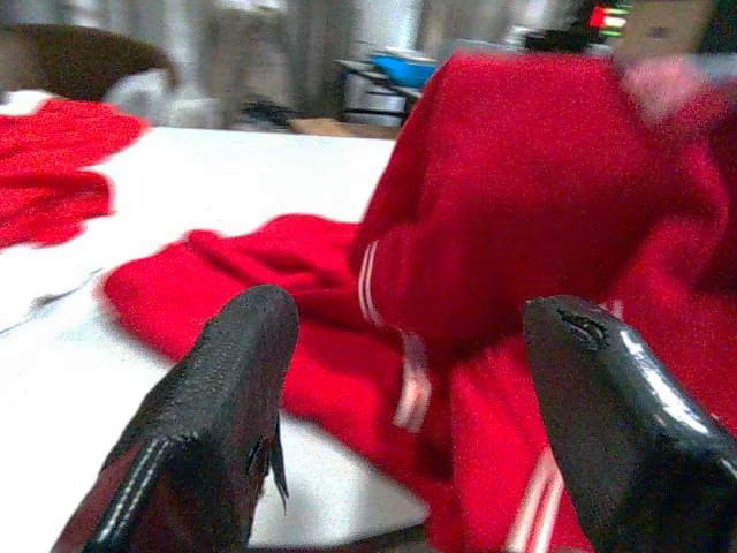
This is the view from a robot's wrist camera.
Input: I need to know if the spot at pixel [265, 438] is closer than 50 millimetres to the camera. Yes or no?
Output: no
Input: Please estimate how far the spot at pixel [579, 362] lies from the spot at pixel [203, 399].
Output: 58 millimetres
Input: Can you see whether the spot at pixel [615, 466] or the spot at pixel [68, 474] is farther from the camera?
Output: the spot at pixel [68, 474]
Input: In terms of distance from the camera, does the spot at pixel [248, 313] exceed the spot at pixel [203, 399]? Yes or no?
Output: yes
Input: Depth reading at the spot at pixel [621, 535]?
Output: 65 millimetres
Input: Camera-to-spot at pixel [579, 362] range?
Output: 76 millimetres
Input: I'd like to know the distance between the spot at pixel [615, 466] and the spot at pixel [68, 474].
Output: 212 millimetres
